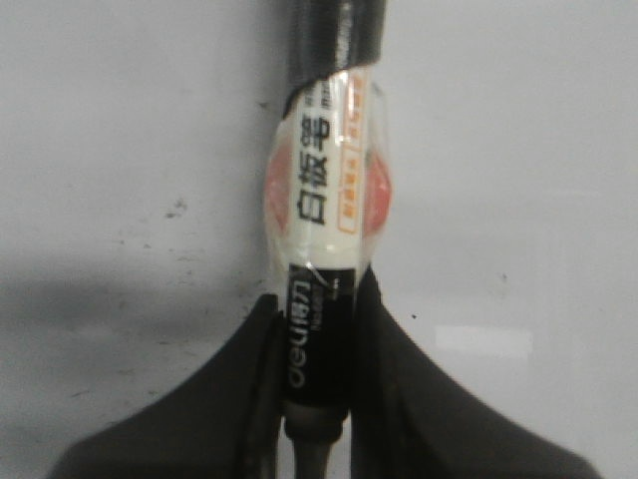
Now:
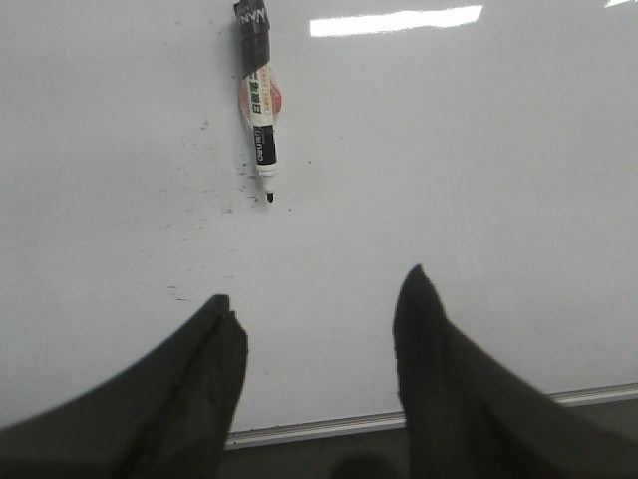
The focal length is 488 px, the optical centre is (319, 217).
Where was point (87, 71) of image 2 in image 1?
out of view
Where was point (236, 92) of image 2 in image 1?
[264, 142]
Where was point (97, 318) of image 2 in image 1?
out of view
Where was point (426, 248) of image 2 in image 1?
out of view
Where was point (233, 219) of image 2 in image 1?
hidden
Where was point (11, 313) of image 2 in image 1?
out of view
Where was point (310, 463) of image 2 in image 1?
out of view
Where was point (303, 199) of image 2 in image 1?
hidden
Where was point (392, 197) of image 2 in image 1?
[573, 404]
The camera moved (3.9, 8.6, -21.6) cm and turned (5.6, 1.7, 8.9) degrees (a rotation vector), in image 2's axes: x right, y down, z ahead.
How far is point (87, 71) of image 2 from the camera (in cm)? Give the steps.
In image 1: out of view, so can't triangulate
Depth ≈ 34.0 cm
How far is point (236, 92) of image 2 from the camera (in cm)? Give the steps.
In image 1: (264, 142)
Lens distortion: small
Without the rotation = (264, 142) rotated by (-5.6, -1.7, -8.9) degrees = (243, 200)
Parallax in y = 200 − 92 = 108 px
Pixels from centre = 200 − 217 = -17 px
Depth = (focal length × move down − pixels from centre × move ahead) / parallax = (488 × 8.6 − (-17) × (-21.6)) / 108 = (4196.8 − 367.2) / 108 = 3829.6 / 108 = 35.5 cm
